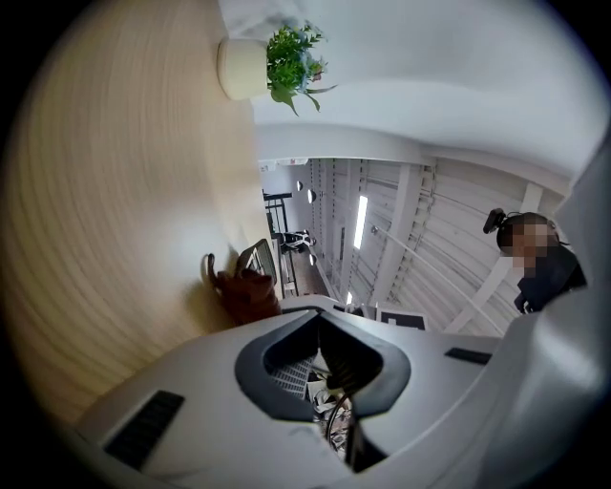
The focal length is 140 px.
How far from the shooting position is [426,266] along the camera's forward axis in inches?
84.12

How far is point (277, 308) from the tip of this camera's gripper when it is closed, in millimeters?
61

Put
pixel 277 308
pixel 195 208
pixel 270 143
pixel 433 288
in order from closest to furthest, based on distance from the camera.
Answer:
pixel 195 208 < pixel 277 308 < pixel 270 143 < pixel 433 288

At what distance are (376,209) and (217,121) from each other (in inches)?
135.77

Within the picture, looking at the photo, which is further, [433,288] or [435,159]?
[433,288]

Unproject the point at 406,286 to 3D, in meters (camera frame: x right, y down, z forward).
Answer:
(1.909, 0.978, 2.653)

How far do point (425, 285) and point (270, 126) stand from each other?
317.1cm

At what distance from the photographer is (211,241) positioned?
140mm

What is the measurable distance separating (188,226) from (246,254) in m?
0.114

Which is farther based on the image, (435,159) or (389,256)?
(389,256)

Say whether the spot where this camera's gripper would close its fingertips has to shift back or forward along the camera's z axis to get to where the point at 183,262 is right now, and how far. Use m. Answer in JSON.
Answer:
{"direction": "back", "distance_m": 0.022}

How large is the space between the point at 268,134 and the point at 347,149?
70.0 cm

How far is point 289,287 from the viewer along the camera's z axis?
1353 millimetres

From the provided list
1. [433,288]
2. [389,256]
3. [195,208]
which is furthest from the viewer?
[389,256]

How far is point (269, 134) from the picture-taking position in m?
0.950

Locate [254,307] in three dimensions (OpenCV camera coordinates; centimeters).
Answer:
(-6.0, 6.6, 12.6)

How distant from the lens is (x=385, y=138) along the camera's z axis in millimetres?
1191

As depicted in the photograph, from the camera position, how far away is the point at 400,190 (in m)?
2.021

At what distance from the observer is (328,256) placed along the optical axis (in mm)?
4873

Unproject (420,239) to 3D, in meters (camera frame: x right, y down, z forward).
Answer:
(1.836, -0.009, 2.185)

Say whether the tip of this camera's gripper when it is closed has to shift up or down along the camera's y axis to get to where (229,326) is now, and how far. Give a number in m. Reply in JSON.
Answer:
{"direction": "down", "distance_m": 0.046}

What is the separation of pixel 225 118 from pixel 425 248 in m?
2.835

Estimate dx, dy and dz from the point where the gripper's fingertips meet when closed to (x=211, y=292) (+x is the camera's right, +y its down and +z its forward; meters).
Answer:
(-0.112, 0.000, 0.010)

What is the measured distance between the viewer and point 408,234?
2371 mm

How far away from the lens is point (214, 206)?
15.5 cm

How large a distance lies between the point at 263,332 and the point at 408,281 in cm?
328.5

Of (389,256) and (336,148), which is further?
(389,256)
